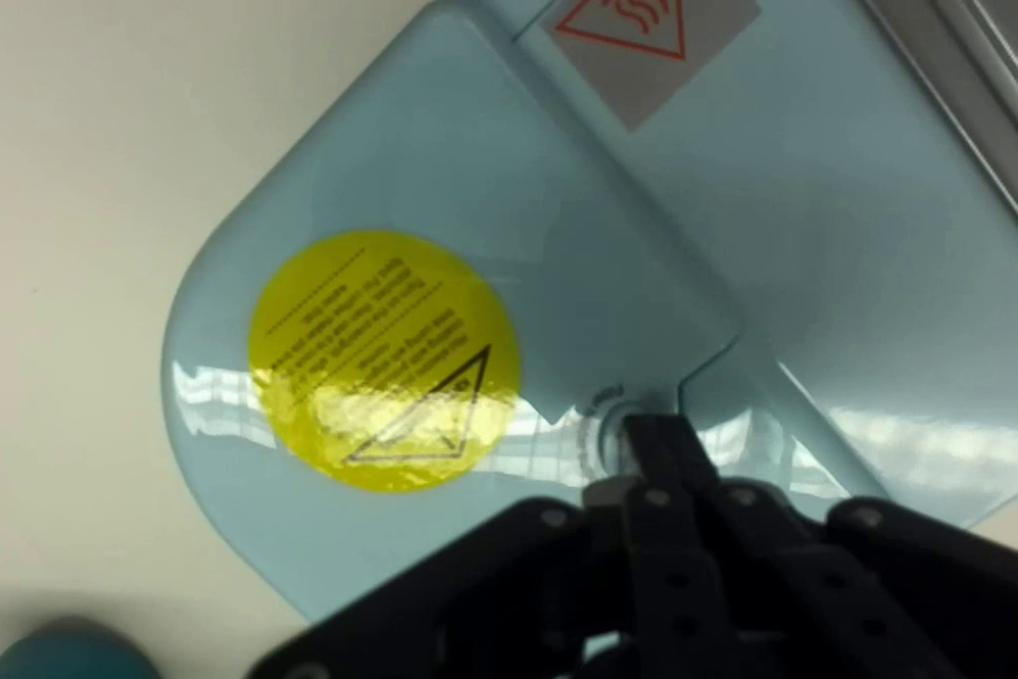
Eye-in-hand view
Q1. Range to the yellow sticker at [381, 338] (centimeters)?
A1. 17.5 cm

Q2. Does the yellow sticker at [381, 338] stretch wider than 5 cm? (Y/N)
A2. Y

